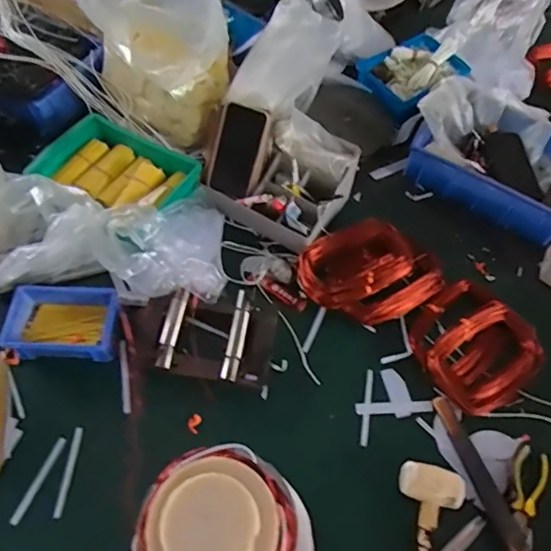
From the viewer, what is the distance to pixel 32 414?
68.9 cm

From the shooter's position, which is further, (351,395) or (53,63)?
(53,63)

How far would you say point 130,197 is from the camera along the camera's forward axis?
0.822 m

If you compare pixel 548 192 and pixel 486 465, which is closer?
pixel 486 465

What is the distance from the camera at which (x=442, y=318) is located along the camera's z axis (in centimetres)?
78.0

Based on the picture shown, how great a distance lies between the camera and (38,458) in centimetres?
66.1

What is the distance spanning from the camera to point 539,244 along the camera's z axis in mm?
839

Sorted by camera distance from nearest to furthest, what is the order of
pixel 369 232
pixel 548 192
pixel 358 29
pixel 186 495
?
pixel 186 495 → pixel 369 232 → pixel 548 192 → pixel 358 29

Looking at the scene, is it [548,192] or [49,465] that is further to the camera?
[548,192]

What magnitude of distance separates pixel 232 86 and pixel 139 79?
17.7 cm

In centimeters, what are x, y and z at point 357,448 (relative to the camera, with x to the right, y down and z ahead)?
(11.4, 24.0, 69.2)

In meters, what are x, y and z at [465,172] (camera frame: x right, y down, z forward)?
(0.333, -0.180, 0.873)

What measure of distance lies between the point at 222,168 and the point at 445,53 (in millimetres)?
550

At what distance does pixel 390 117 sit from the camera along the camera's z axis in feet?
3.311

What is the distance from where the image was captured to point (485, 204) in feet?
2.880

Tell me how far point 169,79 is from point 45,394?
50.7 centimetres

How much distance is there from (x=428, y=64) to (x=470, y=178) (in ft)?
0.935

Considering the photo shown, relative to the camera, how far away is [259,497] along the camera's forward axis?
0.453 m

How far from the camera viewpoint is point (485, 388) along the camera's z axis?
0.728 metres

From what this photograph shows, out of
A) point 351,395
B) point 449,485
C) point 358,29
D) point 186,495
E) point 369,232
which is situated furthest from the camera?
point 358,29

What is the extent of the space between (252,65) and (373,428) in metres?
0.581

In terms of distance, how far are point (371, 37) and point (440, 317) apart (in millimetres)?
665

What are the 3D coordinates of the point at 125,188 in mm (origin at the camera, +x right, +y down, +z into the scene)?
(-248, -143, 825)
